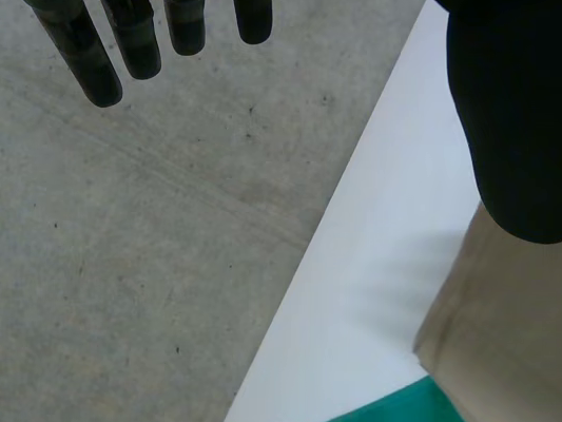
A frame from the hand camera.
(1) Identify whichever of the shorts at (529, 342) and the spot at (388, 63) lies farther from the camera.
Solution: Of the shorts at (529, 342) and the spot at (388, 63), the one sitting further away is the spot at (388, 63).
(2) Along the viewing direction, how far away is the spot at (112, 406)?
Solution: Relative to the camera, the spot at (112, 406) sits at a depth of 53.0 cm.
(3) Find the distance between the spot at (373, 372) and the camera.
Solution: The depth of the spot at (373, 372) is 29.6 cm.
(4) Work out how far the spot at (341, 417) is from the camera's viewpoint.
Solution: Seen from the camera, the spot at (341, 417) lies at a depth of 29.9 cm.
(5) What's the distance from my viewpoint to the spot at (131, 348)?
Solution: The range from the camera to the spot at (131, 348) is 54.1 cm.
